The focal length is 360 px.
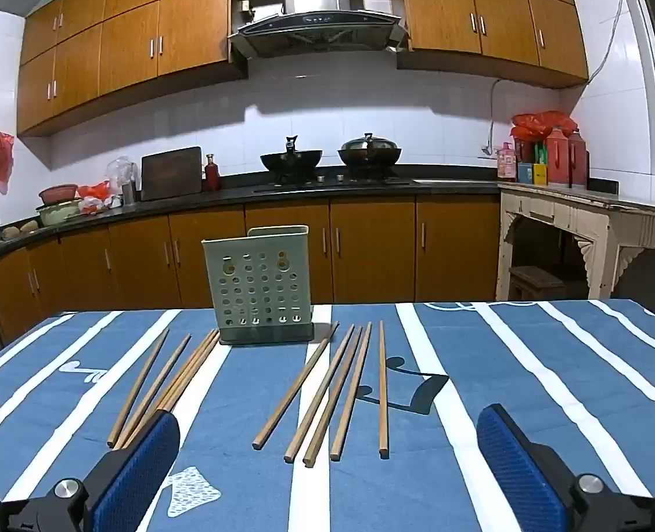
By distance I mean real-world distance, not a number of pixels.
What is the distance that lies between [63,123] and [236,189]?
1.462 meters

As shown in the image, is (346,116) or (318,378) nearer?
(318,378)

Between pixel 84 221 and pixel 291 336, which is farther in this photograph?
pixel 84 221

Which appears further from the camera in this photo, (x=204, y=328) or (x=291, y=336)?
(x=204, y=328)

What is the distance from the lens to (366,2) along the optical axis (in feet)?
5.945

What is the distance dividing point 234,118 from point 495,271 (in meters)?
1.710

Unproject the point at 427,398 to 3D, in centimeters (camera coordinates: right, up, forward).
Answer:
(10.1, -13.2, 33.3)

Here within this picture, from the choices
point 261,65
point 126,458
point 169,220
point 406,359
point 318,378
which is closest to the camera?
point 126,458

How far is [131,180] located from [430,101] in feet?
6.345

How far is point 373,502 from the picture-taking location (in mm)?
213

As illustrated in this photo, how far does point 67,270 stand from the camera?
1681mm

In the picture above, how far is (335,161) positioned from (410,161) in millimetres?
445

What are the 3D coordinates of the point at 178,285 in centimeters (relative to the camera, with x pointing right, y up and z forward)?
(-74.4, -8.5, 168.5)

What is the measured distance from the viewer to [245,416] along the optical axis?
319 mm

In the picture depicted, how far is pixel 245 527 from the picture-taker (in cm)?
19.2

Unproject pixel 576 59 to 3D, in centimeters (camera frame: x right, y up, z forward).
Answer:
(145.8, 129.4, 148.0)

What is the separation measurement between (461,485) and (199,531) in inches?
7.71

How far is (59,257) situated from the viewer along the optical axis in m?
1.638

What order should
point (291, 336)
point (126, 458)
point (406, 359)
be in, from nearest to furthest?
1. point (126, 458)
2. point (406, 359)
3. point (291, 336)

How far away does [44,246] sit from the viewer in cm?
151.6

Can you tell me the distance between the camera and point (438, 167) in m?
2.049

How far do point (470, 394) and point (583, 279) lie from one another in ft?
4.048

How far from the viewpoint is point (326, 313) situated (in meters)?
0.563
